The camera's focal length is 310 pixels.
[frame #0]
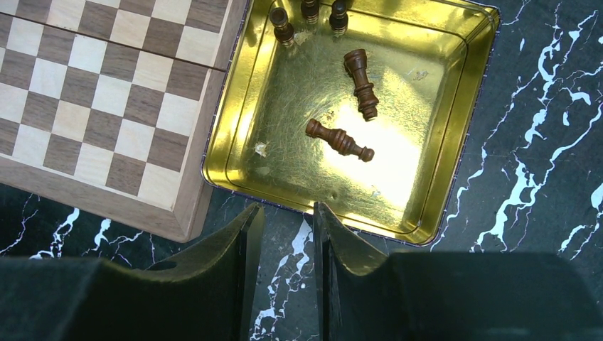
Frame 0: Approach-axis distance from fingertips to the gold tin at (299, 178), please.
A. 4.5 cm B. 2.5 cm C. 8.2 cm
C
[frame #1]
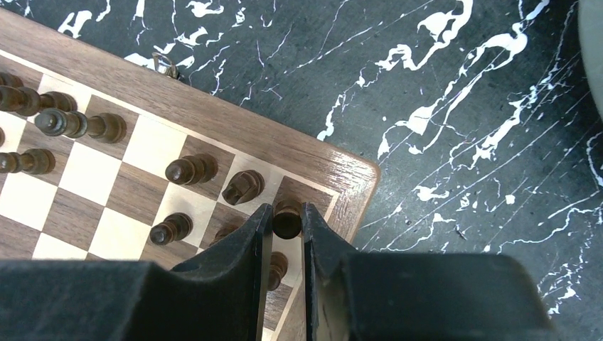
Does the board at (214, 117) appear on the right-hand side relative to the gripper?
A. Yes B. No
B
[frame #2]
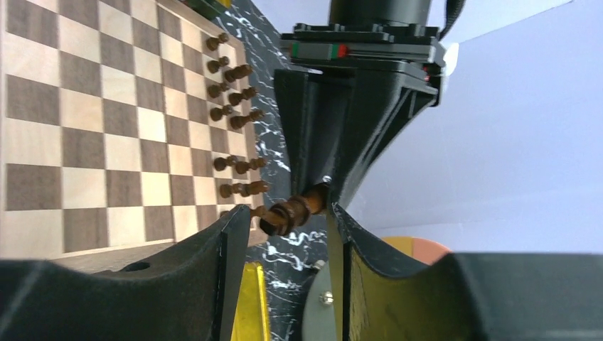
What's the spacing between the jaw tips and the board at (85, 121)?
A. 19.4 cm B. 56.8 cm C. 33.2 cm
A
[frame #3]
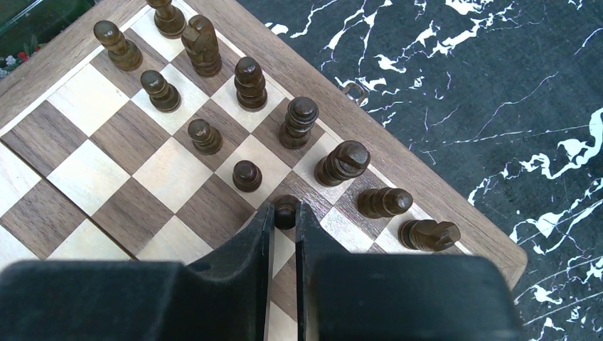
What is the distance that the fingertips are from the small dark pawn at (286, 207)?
0.4 cm
